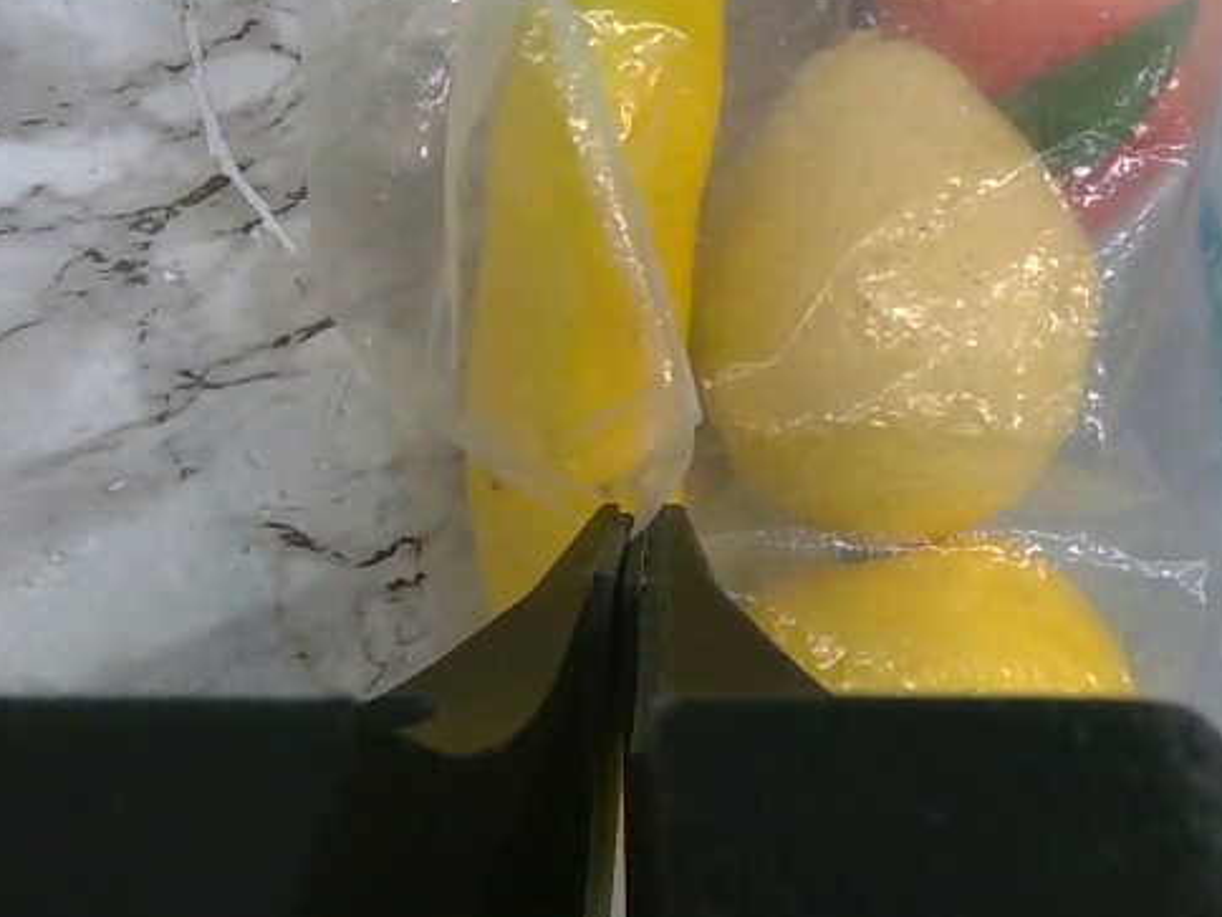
Drawing a vertical divider line midway between the yellow banana and the lemon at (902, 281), which side of it is the lemon on, left or right?
Answer: Right.
Compared with the left side of the image, does the right side show less or more of the lemon?
Answer: More.
